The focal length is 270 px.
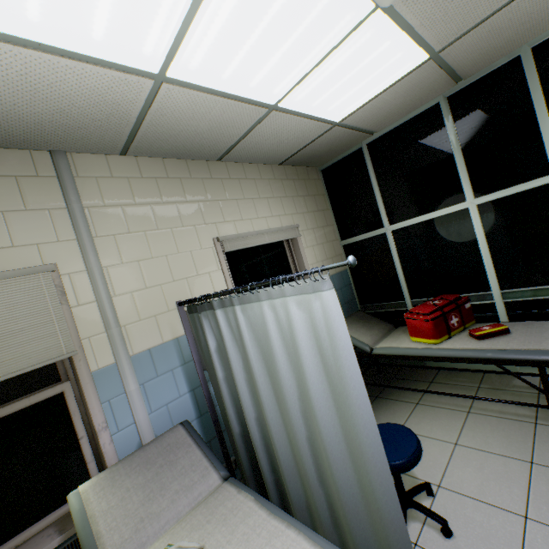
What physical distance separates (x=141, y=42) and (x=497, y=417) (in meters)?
3.98

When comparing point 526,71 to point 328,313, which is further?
point 526,71

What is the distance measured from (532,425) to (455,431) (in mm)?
600

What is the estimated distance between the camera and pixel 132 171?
8.17 ft

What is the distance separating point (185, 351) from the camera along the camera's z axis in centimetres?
252

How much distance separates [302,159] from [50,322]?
3367 mm

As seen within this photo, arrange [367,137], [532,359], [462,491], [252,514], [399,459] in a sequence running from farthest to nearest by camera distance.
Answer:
[367,137] → [532,359] → [462,491] → [399,459] → [252,514]

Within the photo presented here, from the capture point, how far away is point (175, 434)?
2055mm

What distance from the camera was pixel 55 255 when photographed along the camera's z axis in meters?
2.02

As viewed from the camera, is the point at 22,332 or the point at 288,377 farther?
the point at 22,332

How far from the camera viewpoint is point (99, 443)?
1.99 m

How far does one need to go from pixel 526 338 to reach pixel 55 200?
4.04 meters

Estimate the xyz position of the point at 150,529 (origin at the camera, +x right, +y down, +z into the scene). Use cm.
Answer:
(-69, 143, 153)

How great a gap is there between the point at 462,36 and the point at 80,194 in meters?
3.30

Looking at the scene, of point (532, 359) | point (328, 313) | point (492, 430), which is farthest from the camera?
point (492, 430)

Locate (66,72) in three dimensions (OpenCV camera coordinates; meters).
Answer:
(-1.12, -1.09, 1.48)

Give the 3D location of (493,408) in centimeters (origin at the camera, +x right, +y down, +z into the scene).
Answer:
(217, 133, 272)

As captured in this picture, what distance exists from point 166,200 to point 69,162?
0.77 m

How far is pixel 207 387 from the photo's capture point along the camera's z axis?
226 cm

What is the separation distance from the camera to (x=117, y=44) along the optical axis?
1411 millimetres

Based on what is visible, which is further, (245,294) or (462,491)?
(462,491)

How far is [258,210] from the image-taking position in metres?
3.42

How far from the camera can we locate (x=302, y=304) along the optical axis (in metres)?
1.34
